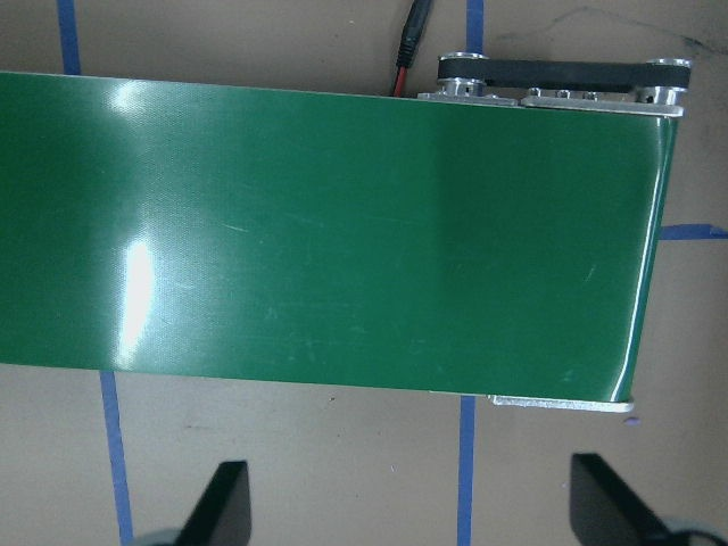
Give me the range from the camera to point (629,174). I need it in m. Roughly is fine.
Point (629,174) sits about 0.26 m away.
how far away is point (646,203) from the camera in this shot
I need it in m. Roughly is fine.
I'd say 0.26 m.
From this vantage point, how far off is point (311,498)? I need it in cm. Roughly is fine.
The depth is 38 cm.
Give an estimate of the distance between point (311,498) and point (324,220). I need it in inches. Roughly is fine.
Looks like 9 in.
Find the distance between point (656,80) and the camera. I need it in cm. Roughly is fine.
Looks like 25 cm.
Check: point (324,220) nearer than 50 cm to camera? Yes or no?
Yes.
